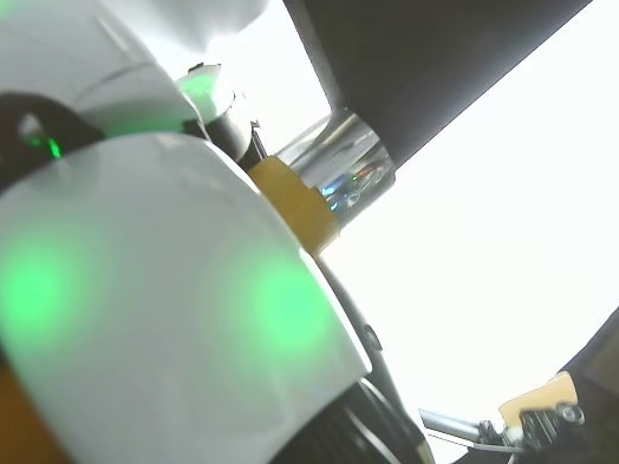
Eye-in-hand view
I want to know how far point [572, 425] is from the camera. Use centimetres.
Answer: Estimated at 26.3 centimetres.
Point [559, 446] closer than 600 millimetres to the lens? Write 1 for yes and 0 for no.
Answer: 1
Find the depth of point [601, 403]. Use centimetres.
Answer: Roughly 159.5 centimetres from the viewpoint.
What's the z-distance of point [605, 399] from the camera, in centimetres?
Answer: 159.4 centimetres.
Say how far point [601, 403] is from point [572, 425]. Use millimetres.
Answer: I get 1875 millimetres.
